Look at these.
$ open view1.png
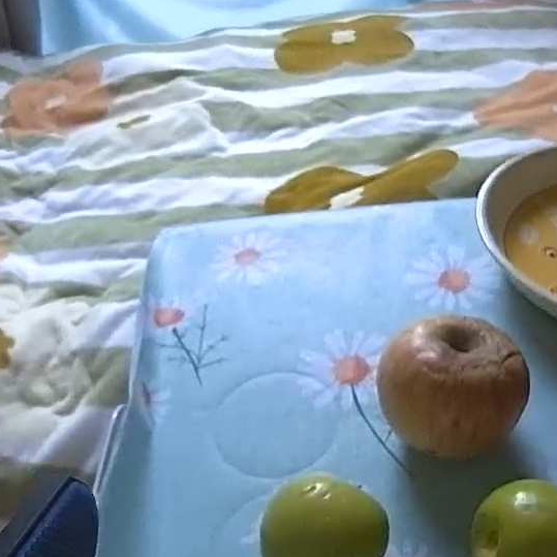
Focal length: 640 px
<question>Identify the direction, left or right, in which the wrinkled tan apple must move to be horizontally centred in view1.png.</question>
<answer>left</answer>
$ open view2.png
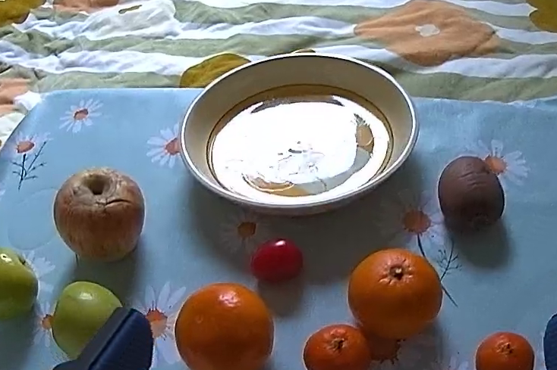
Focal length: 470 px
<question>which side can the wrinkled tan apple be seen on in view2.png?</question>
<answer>left</answer>
